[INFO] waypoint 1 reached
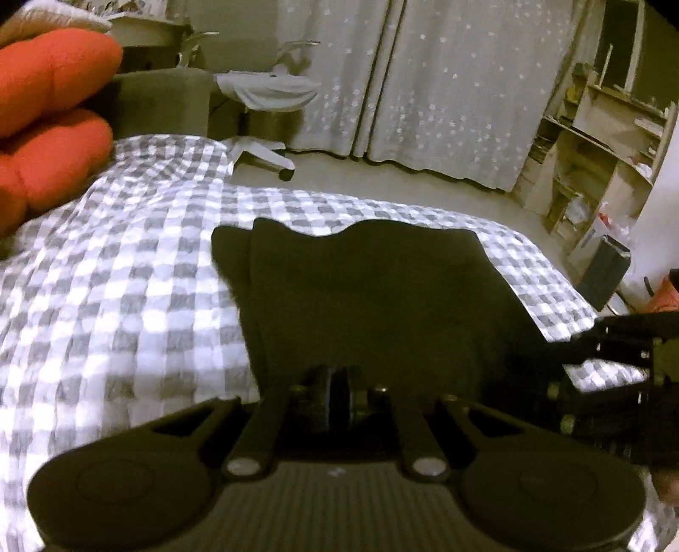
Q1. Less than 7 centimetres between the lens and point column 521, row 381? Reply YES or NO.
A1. NO

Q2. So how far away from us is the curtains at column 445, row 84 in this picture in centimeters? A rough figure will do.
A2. 145 centimetres

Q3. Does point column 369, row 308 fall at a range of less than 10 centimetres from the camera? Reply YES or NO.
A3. NO

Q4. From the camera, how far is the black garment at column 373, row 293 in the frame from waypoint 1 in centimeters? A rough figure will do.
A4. 22 centimetres

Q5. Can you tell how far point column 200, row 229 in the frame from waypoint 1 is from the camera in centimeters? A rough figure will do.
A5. 25 centimetres

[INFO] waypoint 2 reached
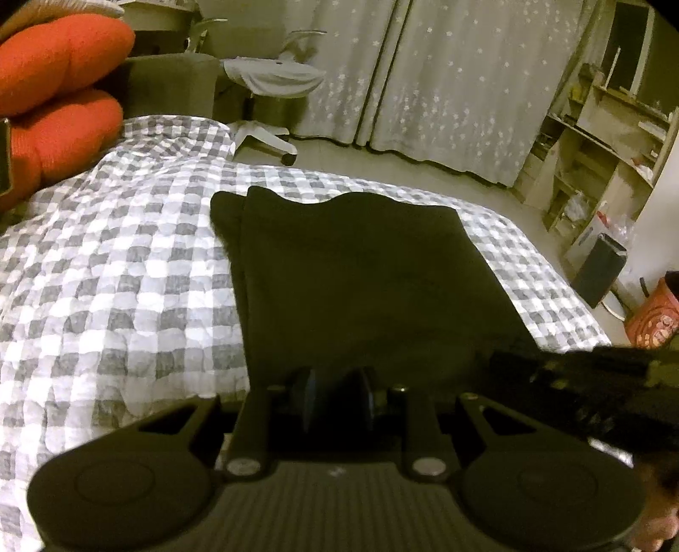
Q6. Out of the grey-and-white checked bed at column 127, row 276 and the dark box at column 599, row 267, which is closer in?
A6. the grey-and-white checked bed

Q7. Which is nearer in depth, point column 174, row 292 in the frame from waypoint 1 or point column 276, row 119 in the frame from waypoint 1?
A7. point column 174, row 292 in the frame from waypoint 1

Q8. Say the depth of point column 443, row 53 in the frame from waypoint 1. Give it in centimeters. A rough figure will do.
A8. 132 centimetres

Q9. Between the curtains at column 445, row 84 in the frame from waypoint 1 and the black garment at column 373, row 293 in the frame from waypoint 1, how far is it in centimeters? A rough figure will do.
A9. 185 centimetres

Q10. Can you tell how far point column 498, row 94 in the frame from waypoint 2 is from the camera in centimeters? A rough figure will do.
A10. 149 centimetres

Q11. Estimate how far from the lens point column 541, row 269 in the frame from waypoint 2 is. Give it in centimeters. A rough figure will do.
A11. 35 centimetres

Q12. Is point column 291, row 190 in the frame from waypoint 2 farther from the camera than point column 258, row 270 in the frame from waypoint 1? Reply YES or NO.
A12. YES

